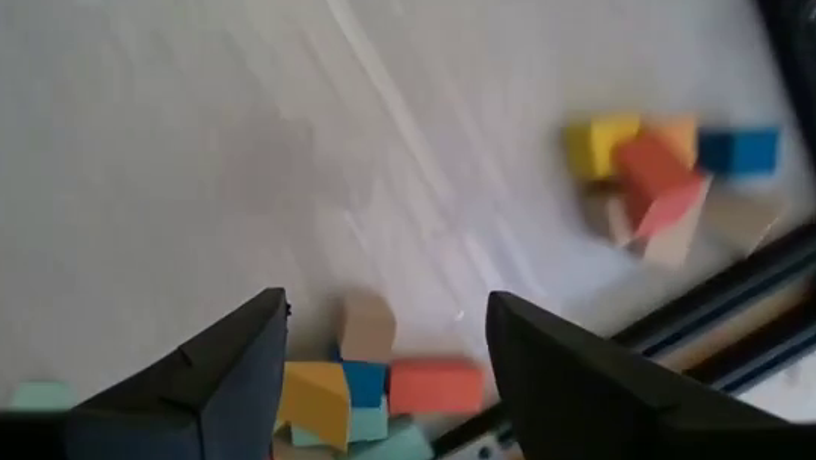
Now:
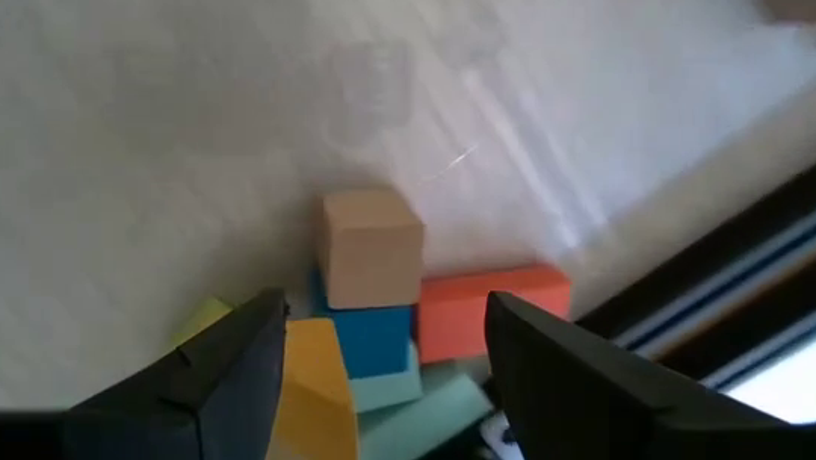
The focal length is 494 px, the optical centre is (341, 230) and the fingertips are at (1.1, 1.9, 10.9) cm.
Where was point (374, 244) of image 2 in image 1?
[369, 325]
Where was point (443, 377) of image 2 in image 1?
[401, 427]
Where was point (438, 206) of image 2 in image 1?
[409, 314]
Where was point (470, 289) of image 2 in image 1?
[423, 367]
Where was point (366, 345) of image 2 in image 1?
[358, 388]
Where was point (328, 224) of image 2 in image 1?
[345, 310]
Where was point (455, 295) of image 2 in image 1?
[414, 369]
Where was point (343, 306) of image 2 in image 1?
[349, 358]
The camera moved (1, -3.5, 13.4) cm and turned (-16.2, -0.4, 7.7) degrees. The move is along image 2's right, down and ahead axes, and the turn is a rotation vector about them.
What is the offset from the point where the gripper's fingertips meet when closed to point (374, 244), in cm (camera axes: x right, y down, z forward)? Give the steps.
In image 1: (369, 325)
Lens distortion: small
With the camera's turn undone = (369, 325) rotated by (16.2, 0.4, -7.7) degrees = (375, 180)
Disparity in y = 180 - 244 = -64 px
Pixels from centre = 180 - 230 = -50 px
Depth = (focal length * move down - pixels from centre * move ahead) / disparity = (494 * (-3.5) - (-50) * 13.4) / (-64) = (-1729 - (-670)) / (-64) = -1059 / (-64) = 16.5 cm
Right of the camera = (x - centre x) * depth / focal length = (374 - 341) * 16.5 / 494 = 1.1 cm
Down from the camera = (y - centre y) * depth / focal length = (244 - 230) * 16.5 / 494 = 0.5 cm
Offset = (right, down, depth) - fingertips = (1.1, 0.5, 16.5) - (1.1, 1.9, 10.9) = (0.0, -1.4, 5.6) cm
Between the fingers? no
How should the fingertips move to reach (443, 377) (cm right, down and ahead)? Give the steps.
In image 1: (401, 427)
Lens distortion: small
With the camera's turn undone = (401, 427) rotated by (16.2, 0.4, -7.7) degrees = (416, 269)
Disparity in y = 269 - 377 = -108 px
Pixels from centre = 269 - 230 = 39 px
Depth = (focal length * move down - pixels from centre * move ahead) / disparity = (494 * (-3.5) - 39 * 13.4) / (-108) = (-1729 - 522.6) / (-108) = -2251.6 / (-108) = 20.8 cm
Right of the camera = (x - centre x) * depth / focal length = (443 - 341) * 20.8 / 494 = 4.3 cm
Down from the camera = (y - centre y) * depth / focal length = (377 - 230) * 20.8 / 494 = 6.2 cm
Offset = (right, down, depth) - fingertips = (4.3, 6.2, 20.8) - (1.1, 1.9, 10.9) = (3.2, 4.3, 9.9) cm
Between the fingers? no
